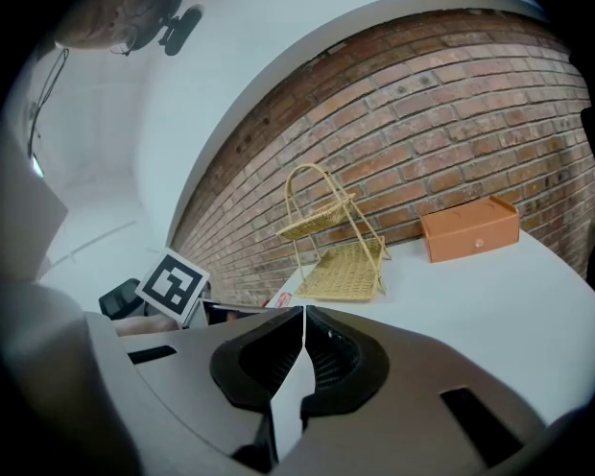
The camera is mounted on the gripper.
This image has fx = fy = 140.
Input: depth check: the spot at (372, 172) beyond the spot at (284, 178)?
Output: no
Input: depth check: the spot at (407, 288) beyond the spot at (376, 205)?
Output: no
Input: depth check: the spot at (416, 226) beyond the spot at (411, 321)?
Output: yes
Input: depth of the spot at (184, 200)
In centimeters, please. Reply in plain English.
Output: The spot at (184, 200) sits about 86.8 cm away.
